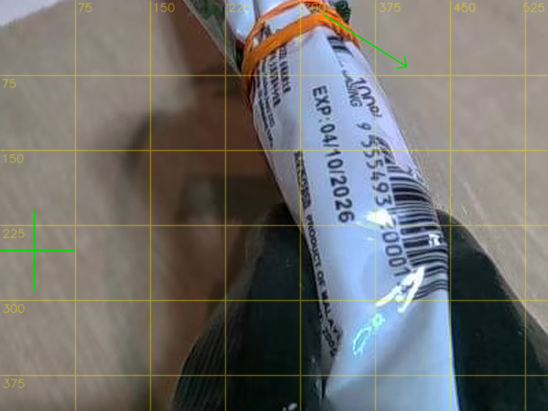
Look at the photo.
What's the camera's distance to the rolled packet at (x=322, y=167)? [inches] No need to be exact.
Approximately 3 inches.
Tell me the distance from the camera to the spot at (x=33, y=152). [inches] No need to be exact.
Around 10 inches.
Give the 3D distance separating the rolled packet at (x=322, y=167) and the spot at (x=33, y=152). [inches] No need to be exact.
Roughly 8 inches.
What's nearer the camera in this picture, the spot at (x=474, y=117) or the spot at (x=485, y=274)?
The spot at (x=485, y=274).
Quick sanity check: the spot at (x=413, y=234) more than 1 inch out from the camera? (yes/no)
Yes
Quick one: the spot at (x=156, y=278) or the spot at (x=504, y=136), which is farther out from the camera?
The spot at (x=504, y=136) is more distant.
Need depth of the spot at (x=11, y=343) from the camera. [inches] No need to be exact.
Estimated at 7 inches.
